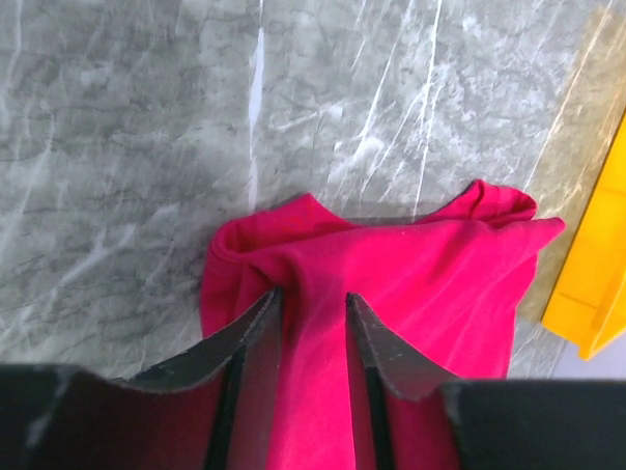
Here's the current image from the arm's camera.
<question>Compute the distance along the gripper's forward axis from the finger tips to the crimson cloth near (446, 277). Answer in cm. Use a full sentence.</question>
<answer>The approach-axis offset between the TCP and the crimson cloth near (446, 277) is 4.8cm.</answer>
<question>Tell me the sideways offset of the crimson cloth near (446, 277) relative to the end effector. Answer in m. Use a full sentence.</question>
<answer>Compared with the fingertips, the crimson cloth near (446, 277) sits off to the side by 0.068m to the right.</answer>
